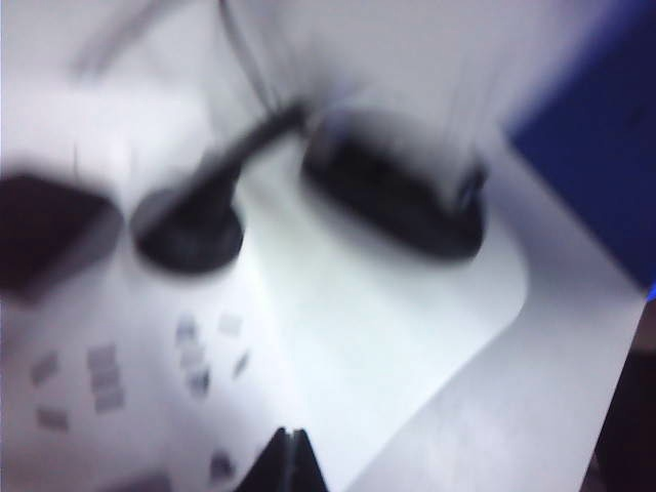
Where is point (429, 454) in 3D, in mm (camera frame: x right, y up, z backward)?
(53, -117, -264)

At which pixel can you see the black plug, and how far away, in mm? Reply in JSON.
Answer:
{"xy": [190, 231], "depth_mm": 154}

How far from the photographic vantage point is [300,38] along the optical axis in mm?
303

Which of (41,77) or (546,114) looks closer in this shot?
(41,77)

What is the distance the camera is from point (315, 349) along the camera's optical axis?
0.196 metres

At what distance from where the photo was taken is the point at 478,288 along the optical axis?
0.266 m

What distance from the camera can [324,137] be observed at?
9.54 inches

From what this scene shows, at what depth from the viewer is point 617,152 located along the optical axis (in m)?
0.417

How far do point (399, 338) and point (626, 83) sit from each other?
32.5cm

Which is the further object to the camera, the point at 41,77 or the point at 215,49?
the point at 215,49

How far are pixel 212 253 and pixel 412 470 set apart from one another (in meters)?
0.174

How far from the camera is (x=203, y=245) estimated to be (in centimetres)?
15.8

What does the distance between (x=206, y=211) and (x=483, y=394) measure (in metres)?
0.229

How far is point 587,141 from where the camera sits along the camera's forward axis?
0.429 m

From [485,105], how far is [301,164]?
309 millimetres

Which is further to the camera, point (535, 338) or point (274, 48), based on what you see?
point (535, 338)

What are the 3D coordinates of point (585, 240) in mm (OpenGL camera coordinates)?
(242, 7, -455)

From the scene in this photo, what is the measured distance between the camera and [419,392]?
215 millimetres
